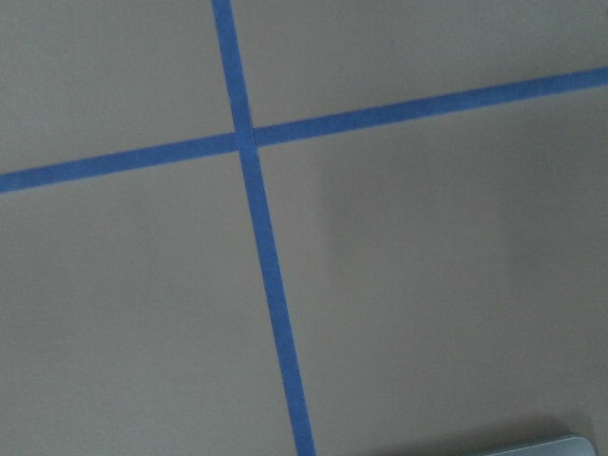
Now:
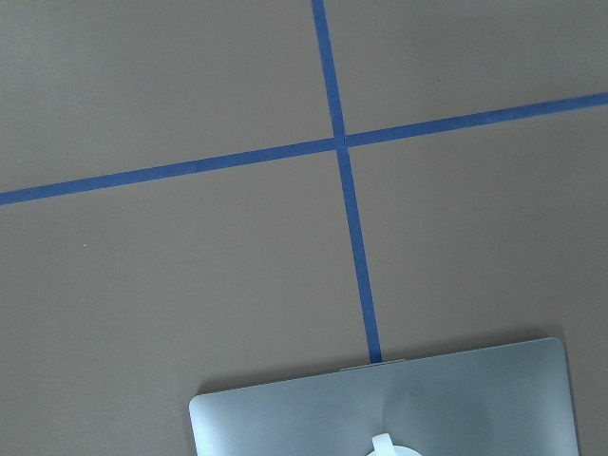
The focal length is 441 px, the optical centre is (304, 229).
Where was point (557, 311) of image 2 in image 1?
[582, 391]
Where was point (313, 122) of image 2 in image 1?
[202, 109]
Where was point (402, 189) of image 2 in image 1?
[341, 210]
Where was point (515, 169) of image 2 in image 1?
[511, 177]
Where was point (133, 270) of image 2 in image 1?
out of view
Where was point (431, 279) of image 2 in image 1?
[391, 348]
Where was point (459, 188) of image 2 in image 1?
[428, 207]
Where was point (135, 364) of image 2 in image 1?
out of view
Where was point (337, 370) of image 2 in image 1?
out of view
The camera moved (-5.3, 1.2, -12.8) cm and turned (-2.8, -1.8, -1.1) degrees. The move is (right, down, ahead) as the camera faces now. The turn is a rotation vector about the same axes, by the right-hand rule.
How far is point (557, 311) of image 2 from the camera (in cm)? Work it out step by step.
Same point in image 1: (582, 391)
Lens distortion: small
Without the rotation = (582, 391) rotated by (2.8, 1.8, 1.1) degrees = (594, 375)
Shift in y = 375 - 311 = 64 px
Pixels from centre = 375 - 229 = 146 px
Depth = (focal length * move down - pixels from centre * move ahead) / shift = (441 * 1.2 - 146 * (-12.8)) / 64 = (529.2 - (-1868.8)) / 64 = 2398 / 64 = 37.5 cm
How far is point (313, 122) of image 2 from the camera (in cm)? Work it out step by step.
Same point in image 1: (202, 109)
Lens distortion: small
Without the rotation = (202, 109) rotated by (2.8, 1.8, 1.1) degrees = (218, 85)
Shift in x = 218 - 313 = -95 px
Pixels from centre = 218 - 304 = -86 px
Depth = (focal length * move right - pixels from centre * move ahead) / shift = (441 * (-5.3) - (-86) * (-12.8)) / (-95) = (-2337.3 - 1100.8) / (-95) = -3438.1 / (-95) = 36.2 cm
